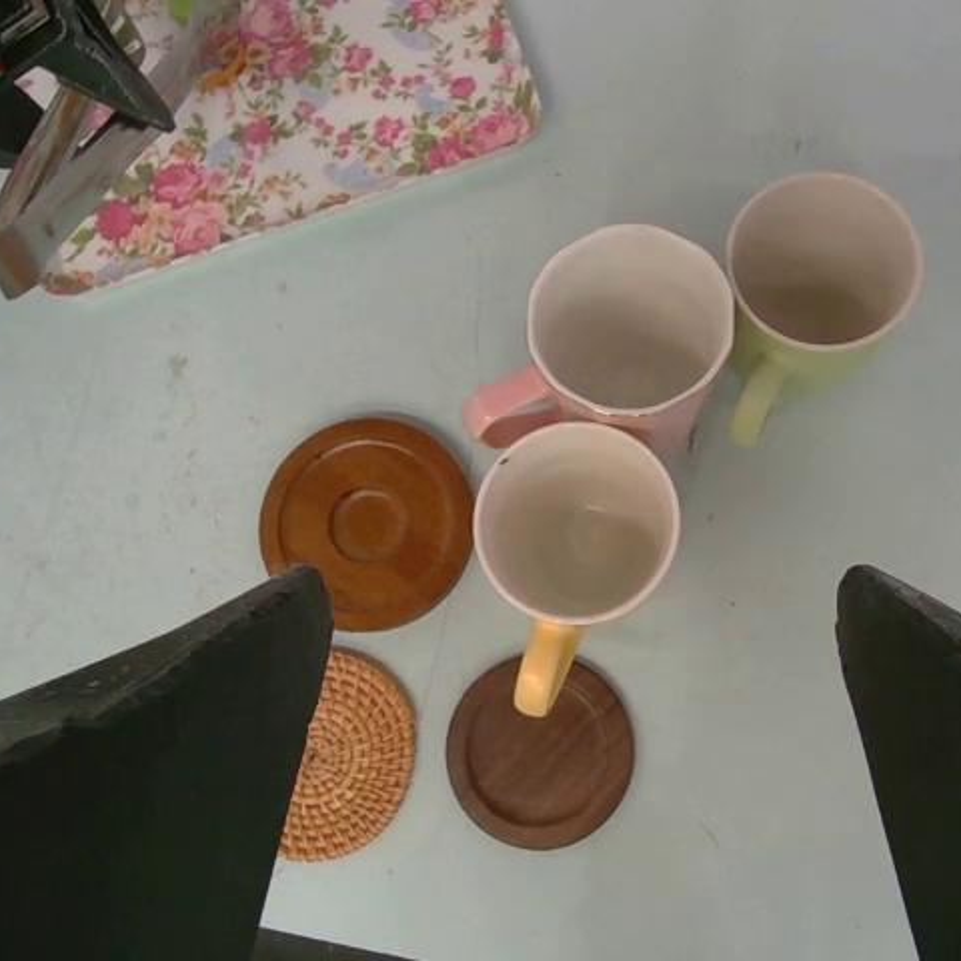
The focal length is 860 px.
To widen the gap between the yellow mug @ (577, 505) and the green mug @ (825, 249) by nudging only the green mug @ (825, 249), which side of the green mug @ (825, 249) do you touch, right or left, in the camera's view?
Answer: left
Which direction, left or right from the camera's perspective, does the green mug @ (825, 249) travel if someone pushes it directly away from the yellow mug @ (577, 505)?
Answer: right
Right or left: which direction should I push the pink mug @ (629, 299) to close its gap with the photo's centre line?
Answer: left
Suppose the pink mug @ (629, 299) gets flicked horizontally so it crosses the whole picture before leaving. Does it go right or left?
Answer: left
